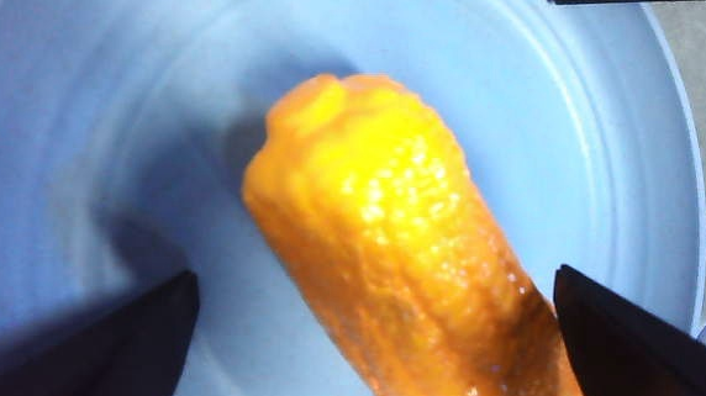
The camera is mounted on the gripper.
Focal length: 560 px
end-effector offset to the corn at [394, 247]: Right by 2 millimeters, up by 15 millimeters and back by 11 millimeters
